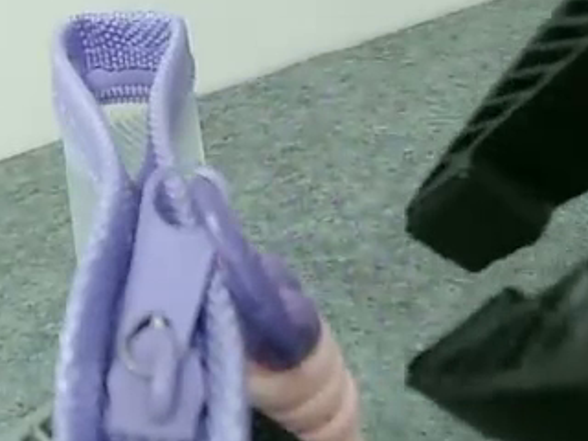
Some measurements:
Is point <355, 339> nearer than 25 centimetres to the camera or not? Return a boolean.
false
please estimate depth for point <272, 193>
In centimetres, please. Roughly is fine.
48 centimetres
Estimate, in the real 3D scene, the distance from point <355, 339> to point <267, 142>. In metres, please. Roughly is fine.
0.18 metres
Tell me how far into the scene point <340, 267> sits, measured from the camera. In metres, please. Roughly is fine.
0.43 metres
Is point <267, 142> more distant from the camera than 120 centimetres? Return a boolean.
false
